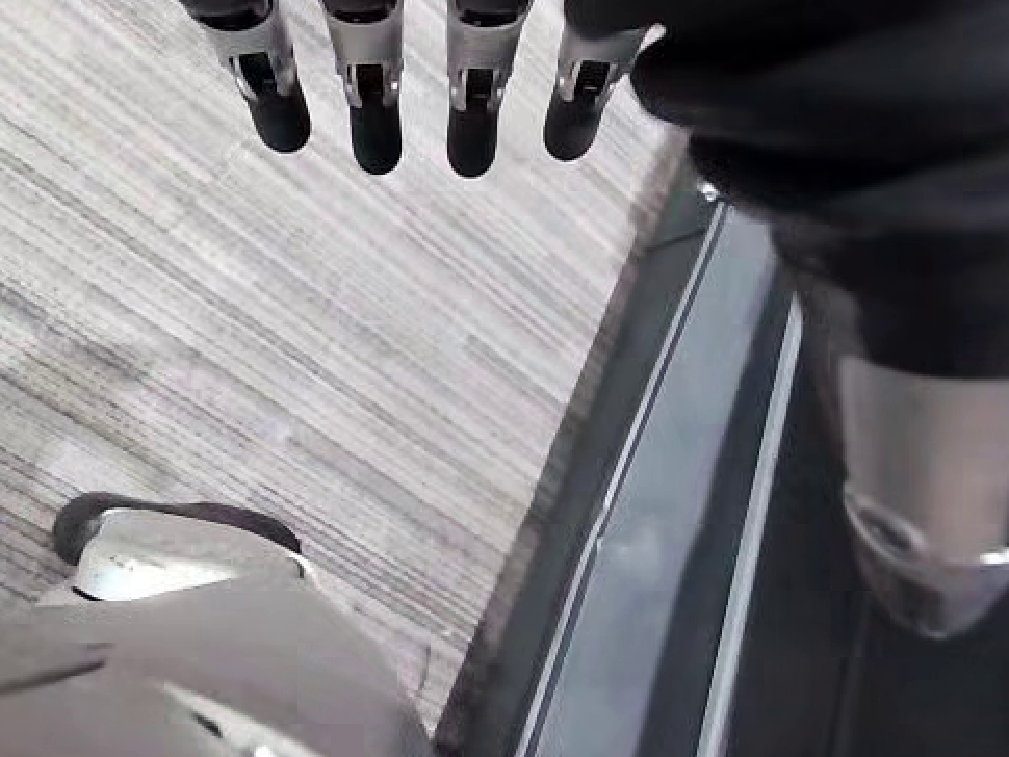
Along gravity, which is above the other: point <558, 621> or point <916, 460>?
Point <916, 460>.
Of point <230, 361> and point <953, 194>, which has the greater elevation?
Point <953, 194>.
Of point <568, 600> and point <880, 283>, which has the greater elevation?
Point <880, 283>.
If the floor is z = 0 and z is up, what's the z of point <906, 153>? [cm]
56.4 cm.
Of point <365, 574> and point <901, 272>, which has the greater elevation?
Point <901, 272>.
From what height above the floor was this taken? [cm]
59.1 cm.
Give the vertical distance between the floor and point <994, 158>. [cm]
56.8 cm.
